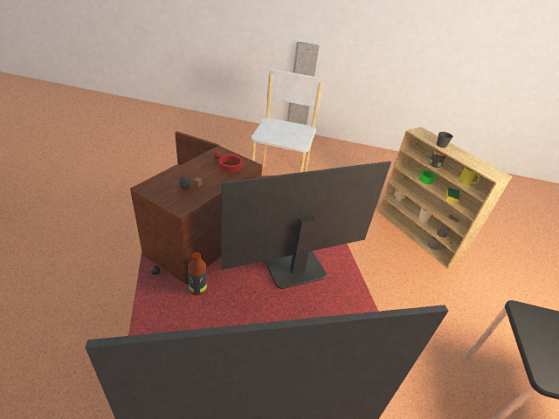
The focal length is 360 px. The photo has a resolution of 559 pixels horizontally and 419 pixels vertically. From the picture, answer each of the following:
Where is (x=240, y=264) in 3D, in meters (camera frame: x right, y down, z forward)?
(-0.144, 0.202, 1.327)

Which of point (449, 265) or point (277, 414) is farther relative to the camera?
point (449, 265)

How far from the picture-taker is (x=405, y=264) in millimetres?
2423

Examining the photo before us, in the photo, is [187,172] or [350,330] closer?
[350,330]

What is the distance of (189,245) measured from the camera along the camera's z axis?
1260 millimetres

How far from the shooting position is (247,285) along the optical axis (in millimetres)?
1380

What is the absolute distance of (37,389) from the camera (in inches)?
62.02

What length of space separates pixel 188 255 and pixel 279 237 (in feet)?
1.085

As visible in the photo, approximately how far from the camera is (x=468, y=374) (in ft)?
6.039

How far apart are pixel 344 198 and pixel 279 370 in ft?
2.056

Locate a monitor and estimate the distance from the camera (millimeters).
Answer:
[297,218], 1289 millimeters

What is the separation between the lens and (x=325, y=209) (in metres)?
1.312

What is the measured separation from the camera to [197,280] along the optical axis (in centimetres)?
127.0

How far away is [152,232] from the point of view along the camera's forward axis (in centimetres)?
130.7

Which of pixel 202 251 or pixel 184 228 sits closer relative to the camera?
pixel 184 228

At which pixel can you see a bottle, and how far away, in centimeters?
(196, 275), 125.2 centimeters

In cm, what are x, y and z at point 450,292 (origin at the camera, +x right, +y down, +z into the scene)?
(107.9, 52.7, 226.8)

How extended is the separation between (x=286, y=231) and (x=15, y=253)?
6.006ft

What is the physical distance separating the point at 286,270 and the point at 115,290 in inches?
44.49
